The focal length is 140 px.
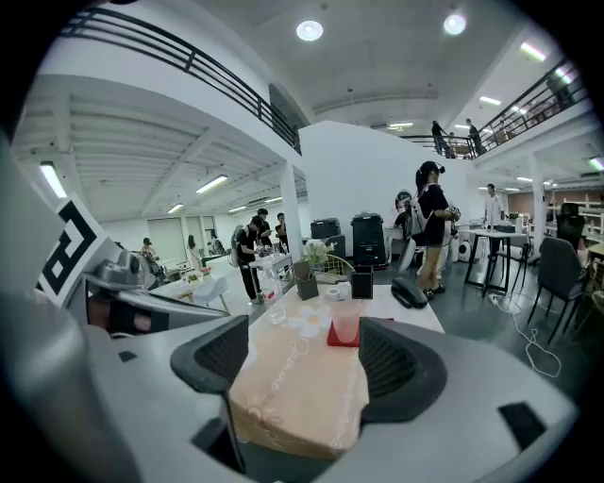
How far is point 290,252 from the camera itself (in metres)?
2.814

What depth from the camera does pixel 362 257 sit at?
2525mm

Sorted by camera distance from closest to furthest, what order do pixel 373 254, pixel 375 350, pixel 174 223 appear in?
pixel 375 350
pixel 373 254
pixel 174 223

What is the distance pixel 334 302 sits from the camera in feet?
1.828

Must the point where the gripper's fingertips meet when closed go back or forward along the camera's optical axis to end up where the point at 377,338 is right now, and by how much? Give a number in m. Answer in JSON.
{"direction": "back", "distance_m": 0.044}

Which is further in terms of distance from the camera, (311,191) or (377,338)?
(311,191)

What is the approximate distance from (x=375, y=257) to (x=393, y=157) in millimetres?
2364

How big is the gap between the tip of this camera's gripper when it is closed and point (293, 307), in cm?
50.3

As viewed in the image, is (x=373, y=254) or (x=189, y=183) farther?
(x=189, y=183)

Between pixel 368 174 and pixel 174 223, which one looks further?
pixel 174 223

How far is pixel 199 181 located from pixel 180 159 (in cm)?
122.0

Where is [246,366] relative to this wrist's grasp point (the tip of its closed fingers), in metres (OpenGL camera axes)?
(-0.134, -0.256, -0.180)

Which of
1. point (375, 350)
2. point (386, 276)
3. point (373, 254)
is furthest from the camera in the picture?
point (373, 254)

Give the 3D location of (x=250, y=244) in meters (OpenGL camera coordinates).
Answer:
(-0.882, 0.022, -2.359)

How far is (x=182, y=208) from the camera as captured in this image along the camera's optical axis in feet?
13.064

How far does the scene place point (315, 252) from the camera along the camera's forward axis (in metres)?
0.685

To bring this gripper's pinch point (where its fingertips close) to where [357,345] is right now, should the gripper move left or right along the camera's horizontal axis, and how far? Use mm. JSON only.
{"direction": "right", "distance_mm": 151}

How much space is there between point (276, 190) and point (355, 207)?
2.704m

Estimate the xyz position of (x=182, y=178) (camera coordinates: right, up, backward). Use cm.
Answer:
(-266.6, 150.7, -245.5)

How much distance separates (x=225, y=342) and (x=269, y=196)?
501.9 centimetres

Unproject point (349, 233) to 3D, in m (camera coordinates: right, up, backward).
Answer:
(1.054, 0.279, -3.054)

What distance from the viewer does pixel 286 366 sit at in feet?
0.941

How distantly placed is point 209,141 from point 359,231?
280.7 cm

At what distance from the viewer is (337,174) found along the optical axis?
3021 millimetres

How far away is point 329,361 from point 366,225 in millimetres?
2504

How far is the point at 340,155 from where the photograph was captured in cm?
294.1

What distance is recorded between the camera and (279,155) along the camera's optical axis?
2332 millimetres
